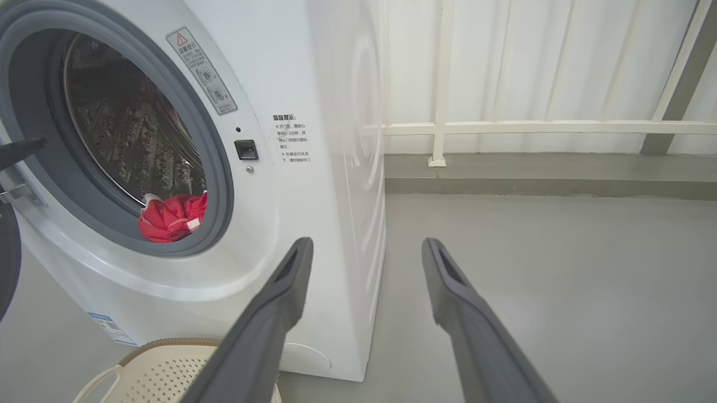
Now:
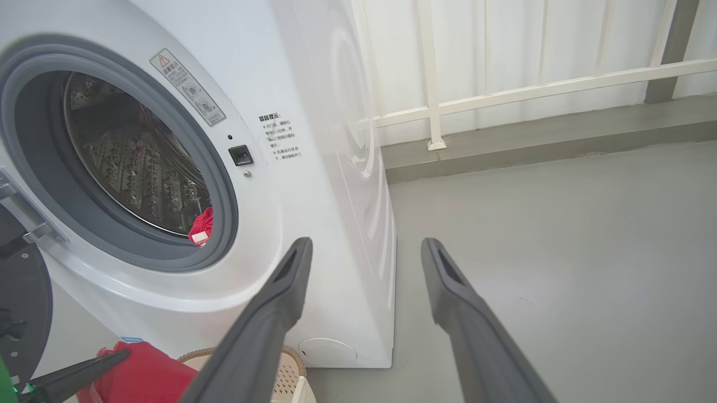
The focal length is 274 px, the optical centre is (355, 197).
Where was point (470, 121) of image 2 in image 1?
[472, 143]
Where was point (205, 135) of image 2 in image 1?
[212, 123]
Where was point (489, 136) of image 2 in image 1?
[488, 161]
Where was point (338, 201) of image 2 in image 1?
[339, 211]
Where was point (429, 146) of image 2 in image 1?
[429, 162]
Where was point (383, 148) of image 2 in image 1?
[385, 156]
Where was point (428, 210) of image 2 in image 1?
[419, 225]
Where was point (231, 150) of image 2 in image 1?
[237, 142]
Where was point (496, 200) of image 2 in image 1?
[486, 226]
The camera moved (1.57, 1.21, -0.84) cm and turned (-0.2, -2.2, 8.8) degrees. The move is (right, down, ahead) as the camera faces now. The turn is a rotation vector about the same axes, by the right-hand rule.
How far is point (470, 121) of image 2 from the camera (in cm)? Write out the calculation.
Match in image 1: (472, 143)
Lens distortion: small
Corrected for the turn = (472, 143) rotated by (0.2, 2.2, -8.8) degrees = (475, 123)
Shift in x = 475 - 470 = 5 px, too small to triangulate
Estimated depth ~ 105.6 cm
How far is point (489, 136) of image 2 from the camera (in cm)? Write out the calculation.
Match in image 1: (488, 161)
Lens distortion: small
Corrected for the turn = (488, 161) rotated by (0.2, 2.2, -8.8) degrees = (494, 138)
Shift in x = 494 - 489 = 5 px, too small to triangulate
Estimated depth ~ 102.6 cm
